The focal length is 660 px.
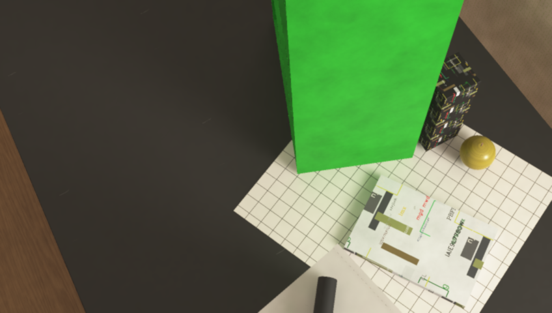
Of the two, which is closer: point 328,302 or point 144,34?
point 328,302

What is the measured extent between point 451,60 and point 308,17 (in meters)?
0.387

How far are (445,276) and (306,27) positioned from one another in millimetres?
553

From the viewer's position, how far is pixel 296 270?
118.6 centimetres

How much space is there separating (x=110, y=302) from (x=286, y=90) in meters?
0.525

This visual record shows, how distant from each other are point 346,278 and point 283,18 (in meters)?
0.401

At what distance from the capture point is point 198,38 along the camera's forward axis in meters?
1.401

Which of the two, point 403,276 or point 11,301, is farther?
point 11,301

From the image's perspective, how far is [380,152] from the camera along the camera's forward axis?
1.218m

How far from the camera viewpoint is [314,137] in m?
1.124

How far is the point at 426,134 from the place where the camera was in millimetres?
1223

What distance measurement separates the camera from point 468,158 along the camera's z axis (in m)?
1.207

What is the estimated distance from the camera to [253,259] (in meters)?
1.199

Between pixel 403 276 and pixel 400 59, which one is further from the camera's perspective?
pixel 403 276

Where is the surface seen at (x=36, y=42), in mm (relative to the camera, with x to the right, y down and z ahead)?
(-514, -243, 1419)

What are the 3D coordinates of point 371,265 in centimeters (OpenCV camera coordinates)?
(17.0, 19.4, 118.1)

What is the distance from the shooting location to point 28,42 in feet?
4.662
